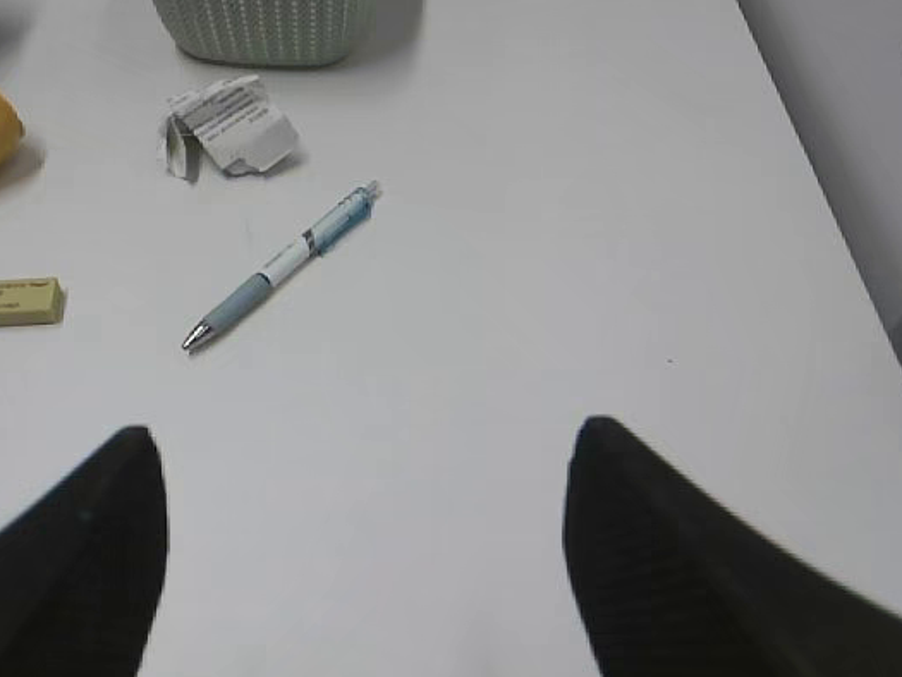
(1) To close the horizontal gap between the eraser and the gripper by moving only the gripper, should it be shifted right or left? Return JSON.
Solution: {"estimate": "left"}
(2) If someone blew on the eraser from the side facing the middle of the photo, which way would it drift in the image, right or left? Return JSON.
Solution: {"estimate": "left"}
